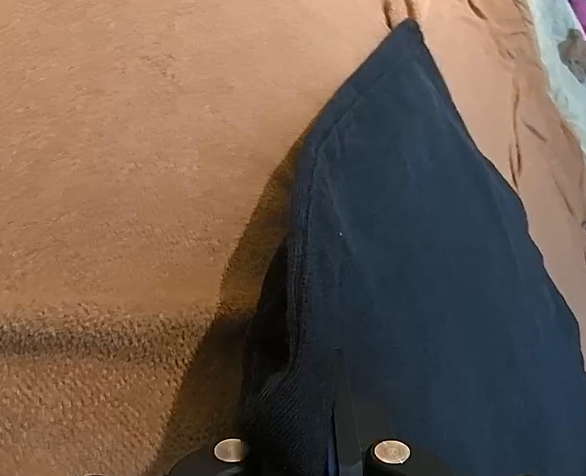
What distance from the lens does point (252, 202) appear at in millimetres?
159

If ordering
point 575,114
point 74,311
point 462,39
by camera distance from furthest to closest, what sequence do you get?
point 575,114
point 462,39
point 74,311

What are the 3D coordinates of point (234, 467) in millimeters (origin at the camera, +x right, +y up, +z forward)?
(-11, -41, 73)

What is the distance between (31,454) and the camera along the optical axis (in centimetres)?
8.4

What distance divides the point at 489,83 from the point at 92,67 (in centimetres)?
56.1

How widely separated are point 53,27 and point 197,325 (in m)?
0.103

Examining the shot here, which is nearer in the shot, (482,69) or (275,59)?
(275,59)

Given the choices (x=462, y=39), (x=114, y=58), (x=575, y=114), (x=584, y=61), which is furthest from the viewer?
(x=584, y=61)

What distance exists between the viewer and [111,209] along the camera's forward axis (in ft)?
0.388

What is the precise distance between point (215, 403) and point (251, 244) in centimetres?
5.4

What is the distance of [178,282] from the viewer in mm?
128

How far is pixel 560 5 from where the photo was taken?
1.269m

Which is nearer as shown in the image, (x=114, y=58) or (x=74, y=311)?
(x=74, y=311)

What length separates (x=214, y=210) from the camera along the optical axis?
0.146 metres

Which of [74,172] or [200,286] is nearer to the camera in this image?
[74,172]

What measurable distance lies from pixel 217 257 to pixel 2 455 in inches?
3.43

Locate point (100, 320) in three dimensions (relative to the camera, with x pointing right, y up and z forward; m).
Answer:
(-0.049, -0.021, 0.107)

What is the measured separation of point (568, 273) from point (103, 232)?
2.272 ft

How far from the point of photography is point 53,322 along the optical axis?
0.097 m

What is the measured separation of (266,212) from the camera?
163 mm

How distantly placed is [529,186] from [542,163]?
0.166m

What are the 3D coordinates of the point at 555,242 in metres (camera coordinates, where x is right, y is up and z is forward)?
(0.381, -0.006, 0.580)

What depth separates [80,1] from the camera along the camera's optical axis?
12.4cm
